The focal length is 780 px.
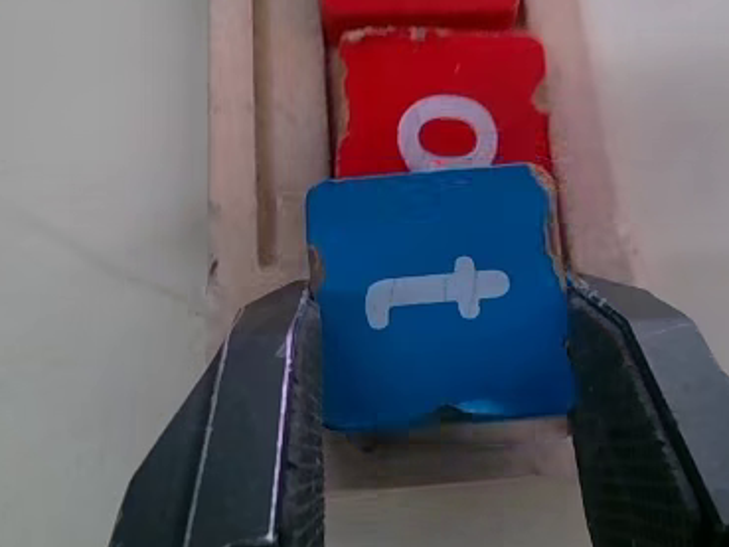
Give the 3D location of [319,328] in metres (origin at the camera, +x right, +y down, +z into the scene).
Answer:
(-0.005, 0.007, 0.094)

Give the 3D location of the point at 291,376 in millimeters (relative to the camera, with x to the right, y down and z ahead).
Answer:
(-7, 10, 76)

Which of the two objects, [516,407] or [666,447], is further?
[516,407]

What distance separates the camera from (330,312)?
0.312 feet

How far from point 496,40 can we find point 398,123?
0.020 m

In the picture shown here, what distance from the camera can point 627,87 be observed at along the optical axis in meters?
0.131

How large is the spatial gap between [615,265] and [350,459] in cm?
4.7

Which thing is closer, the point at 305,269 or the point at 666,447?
the point at 666,447

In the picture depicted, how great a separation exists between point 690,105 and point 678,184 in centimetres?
1.5

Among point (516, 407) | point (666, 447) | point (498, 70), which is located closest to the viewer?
point (666, 447)

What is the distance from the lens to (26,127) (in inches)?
5.09

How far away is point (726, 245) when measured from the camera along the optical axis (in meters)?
0.121

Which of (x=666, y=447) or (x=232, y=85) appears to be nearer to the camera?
(x=666, y=447)

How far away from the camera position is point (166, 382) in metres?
0.116

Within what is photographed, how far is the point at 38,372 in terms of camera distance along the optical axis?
0.117 meters

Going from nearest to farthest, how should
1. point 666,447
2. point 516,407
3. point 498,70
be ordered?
point 666,447 → point 516,407 → point 498,70

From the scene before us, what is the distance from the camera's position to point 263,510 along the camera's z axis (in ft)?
0.199

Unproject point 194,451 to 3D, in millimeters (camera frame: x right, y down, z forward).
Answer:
(-14, 15, 66)

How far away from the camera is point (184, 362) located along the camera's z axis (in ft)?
0.383

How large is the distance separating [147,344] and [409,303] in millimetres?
45

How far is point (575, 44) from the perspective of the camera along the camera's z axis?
0.126m

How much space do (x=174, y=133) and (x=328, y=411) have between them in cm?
6.0
